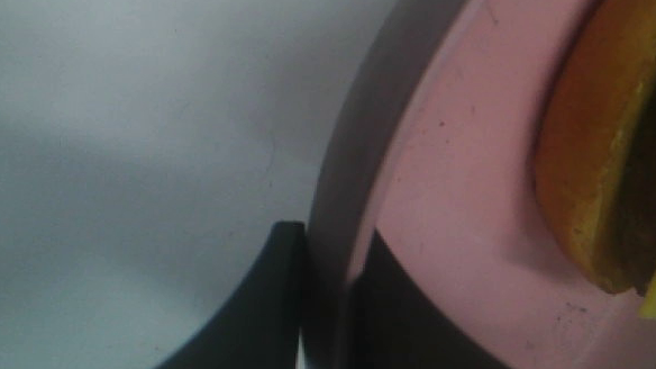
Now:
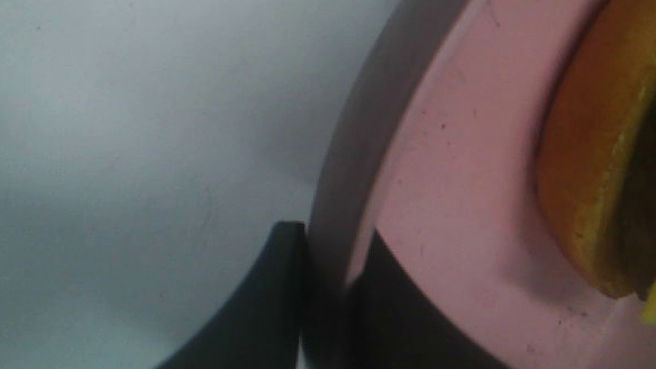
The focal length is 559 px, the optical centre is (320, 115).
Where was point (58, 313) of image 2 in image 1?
[125, 251]
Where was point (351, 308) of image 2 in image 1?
on the gripper
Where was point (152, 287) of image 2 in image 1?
[210, 221]
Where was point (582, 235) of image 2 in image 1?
moved
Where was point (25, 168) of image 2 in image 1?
[80, 116]
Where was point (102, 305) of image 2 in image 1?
[165, 241]
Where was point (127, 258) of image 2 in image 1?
[185, 196]
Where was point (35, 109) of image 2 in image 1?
[84, 56]
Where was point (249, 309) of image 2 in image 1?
on the gripper
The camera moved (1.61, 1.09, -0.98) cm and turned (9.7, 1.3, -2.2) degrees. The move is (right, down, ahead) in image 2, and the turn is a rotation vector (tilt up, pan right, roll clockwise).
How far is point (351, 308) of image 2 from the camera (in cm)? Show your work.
Same point in image 1: it moves with the camera, so can't triangulate
Depth ~ 9.1 cm
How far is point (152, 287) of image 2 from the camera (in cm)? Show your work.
Same point in image 1: (210, 221)
Lens distortion: small
Corrected for the turn = (210, 221) rotated by (-9.7, -1.3, 2.2) degrees = (185, 319)
Shift in x = 185 - 152 = 33 px
Pixels from centre = 185 - 320 = -135 px
Depth = (focal length * move right - pixels from centre * move ahead) / shift = (559 * 1.61 - (-135) * (-0.98)) / 33 = (899.99 - 132.3) / 33 = 767.69 / 33 = 23.3 cm
